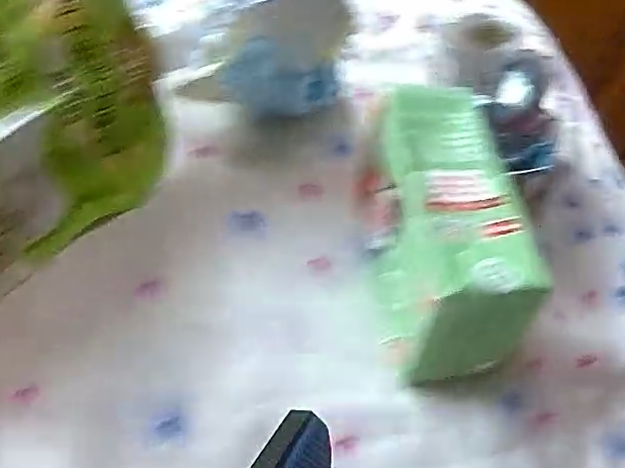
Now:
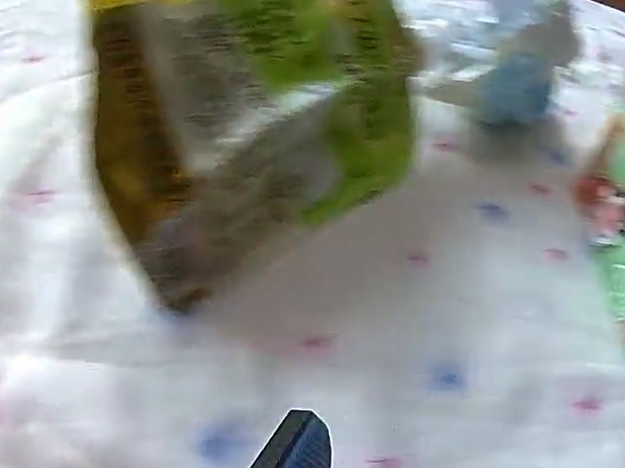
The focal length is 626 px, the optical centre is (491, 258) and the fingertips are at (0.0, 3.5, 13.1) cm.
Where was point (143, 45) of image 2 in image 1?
out of view
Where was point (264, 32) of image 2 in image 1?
out of view
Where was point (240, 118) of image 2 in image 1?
out of view
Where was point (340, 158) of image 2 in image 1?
[68, 182]
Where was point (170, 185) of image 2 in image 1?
out of view
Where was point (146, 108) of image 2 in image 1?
out of view
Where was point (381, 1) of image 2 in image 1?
[106, 4]
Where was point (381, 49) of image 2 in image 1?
[105, 56]
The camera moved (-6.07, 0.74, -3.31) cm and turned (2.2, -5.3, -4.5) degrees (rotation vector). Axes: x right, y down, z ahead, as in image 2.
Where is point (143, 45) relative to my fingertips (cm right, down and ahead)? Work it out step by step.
In image 1: out of view, so can't triangulate
Depth by eye ~ 13.1 cm
Right of the camera ~ -8.6 cm
Down from the camera ~ -5.3 cm
Offset = (right, down, depth) - fingertips = (-8.6, -5.3, 13.1) - (0.0, 3.5, 13.1) = (-8.6, -8.8, 0.0) cm
Would closing now pinch that exact spot? no
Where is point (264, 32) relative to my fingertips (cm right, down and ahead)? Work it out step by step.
In image 1: out of view, so can't triangulate
Depth by eye ~ 17.1 cm
Right of the camera ~ -6.9 cm
Down from the camera ~ -6.8 cm
Offset = (right, down, depth) - fingertips = (-6.9, -6.8, 17.1) - (0.0, 3.5, 13.1) = (-6.9, -10.3, 4.0) cm
Would closing now pinch that exact spot? no
